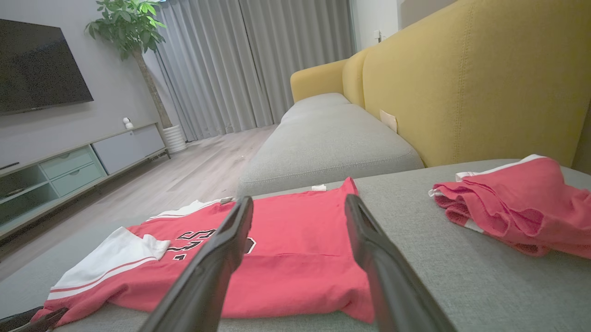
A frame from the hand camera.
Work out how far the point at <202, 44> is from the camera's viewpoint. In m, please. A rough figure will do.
3.38
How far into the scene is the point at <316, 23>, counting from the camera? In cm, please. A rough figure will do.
316
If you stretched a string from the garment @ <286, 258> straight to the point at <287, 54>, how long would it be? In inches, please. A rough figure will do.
146
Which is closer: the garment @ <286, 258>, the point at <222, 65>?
garment @ <286, 258>
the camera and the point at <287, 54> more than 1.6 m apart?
yep
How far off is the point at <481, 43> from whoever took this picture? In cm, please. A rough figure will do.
43
